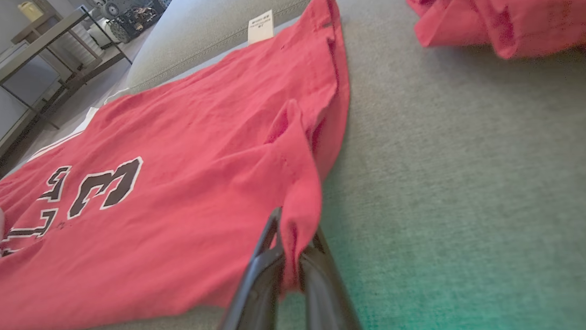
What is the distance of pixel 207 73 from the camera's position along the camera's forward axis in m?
0.249

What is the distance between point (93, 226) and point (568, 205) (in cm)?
22.7

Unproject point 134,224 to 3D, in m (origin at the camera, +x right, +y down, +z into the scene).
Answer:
(-0.089, 0.033, 0.144)

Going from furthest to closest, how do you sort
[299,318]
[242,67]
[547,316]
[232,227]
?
[242,67] > [232,227] > [299,318] > [547,316]

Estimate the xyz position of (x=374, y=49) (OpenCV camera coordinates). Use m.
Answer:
(0.051, -0.072, 0.174)

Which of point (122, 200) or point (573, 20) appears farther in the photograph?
point (122, 200)

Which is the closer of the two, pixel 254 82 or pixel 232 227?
pixel 232 227

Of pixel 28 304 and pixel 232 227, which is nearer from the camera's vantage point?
pixel 232 227

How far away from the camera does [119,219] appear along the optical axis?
5.93 inches

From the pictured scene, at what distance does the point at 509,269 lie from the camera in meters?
0.078

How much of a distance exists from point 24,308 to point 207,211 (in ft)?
0.423

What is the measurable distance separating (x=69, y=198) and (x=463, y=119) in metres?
0.272

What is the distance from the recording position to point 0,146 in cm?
174.9

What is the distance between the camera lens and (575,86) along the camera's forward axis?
0.106 m

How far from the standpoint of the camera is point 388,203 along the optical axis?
0.105 m

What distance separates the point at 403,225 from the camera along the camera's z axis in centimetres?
9.8

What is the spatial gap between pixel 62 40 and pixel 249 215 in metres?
3.523

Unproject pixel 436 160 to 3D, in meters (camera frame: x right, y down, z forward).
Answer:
(0.058, -0.002, 0.109)

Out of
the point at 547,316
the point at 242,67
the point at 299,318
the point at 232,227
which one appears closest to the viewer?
the point at 547,316

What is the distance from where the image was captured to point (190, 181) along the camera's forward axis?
5.61 inches

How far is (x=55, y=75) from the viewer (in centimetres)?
228.5

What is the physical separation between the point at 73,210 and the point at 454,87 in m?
0.257
